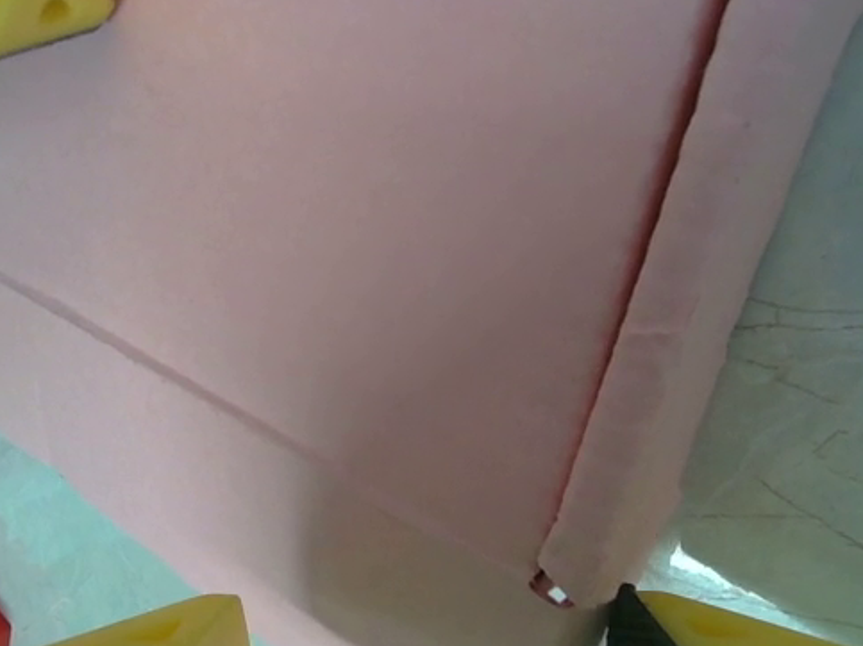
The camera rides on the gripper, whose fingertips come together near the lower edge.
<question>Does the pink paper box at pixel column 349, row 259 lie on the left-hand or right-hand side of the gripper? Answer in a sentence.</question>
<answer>From the hand's current position, the pink paper box at pixel column 349, row 259 is to the left.</answer>
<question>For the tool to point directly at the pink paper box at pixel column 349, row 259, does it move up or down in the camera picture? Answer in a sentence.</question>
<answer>In my own camera frame, to point at the pink paper box at pixel column 349, row 259 I have to go up.</answer>
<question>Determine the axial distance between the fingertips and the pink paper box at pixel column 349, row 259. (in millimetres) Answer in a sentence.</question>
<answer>Along where the gripper points, the separation between its tips and the pink paper box at pixel column 349, row 259 is 20 mm.</answer>
